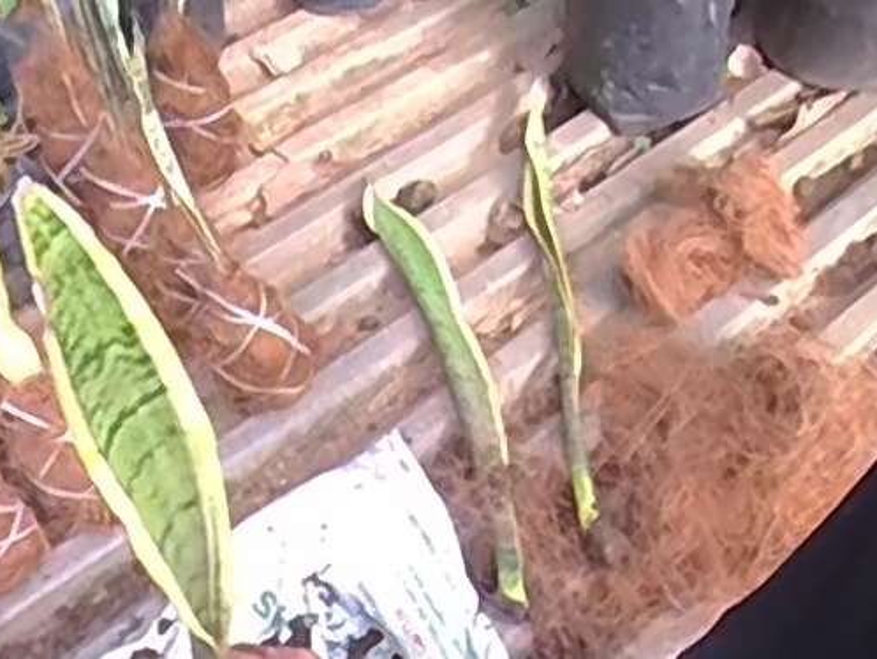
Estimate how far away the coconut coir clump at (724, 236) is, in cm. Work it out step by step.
Edges: (620, 271), (797, 204)
Actual span ≈ 16.0 cm
Span in pixels = √((797 − 620)² + (271 − 204)²) = 189 px
Focal length ≈ 1140 px
Distance = focal length × actual span ÷ span in pixels = 1140 × 16.0 ÷ 189 = 96.5 cm
